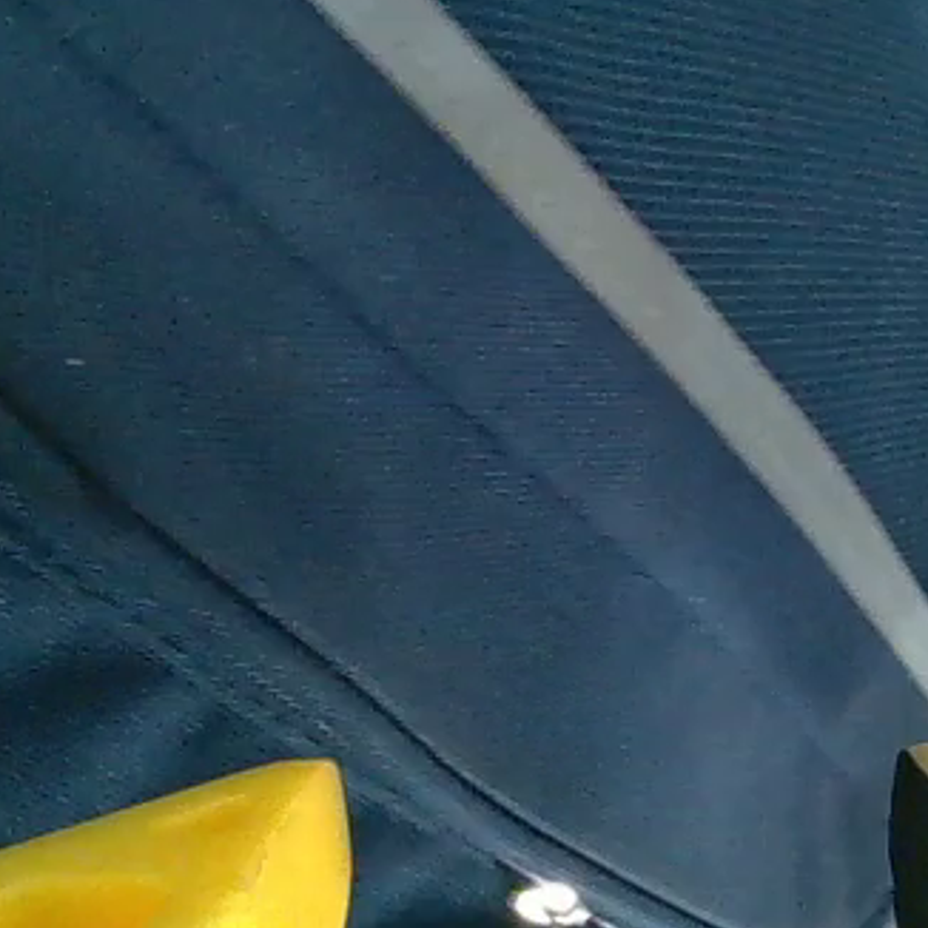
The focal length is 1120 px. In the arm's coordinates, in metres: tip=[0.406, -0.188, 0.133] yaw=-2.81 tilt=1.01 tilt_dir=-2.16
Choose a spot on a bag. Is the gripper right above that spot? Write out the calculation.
Bag: at (388, 266)
Where the gripper would land: (304, 742)
Offset right in the image ≈ 0.000 m
Offset up in the image ≈ 0.051 m
Image right, in the arm's axes = (cos(yaw), sin(yaw)) = (cos(-2.81), sin(-2.81)) = (-0.946, -0.326)
Image up, in the arm's axes = (-sin(yaw), cos(yaw)) = (0.326, -0.946)
Move = offset right * image right + offset up * image up = 0.000 * (-0.946, -0.326) + 0.051 * (0.326, -0.946) = (0.017, -0.048) m
New position = tip + move = (0.406, -0.188) + (0.017, -0.048) = (0.423, -0.236) m
Length of the move = sqrt(0.017^2 + (-0.048)^2) = 0.051 m
Lined up (within 0.02 m)? 0.051 >= 0.02, so no
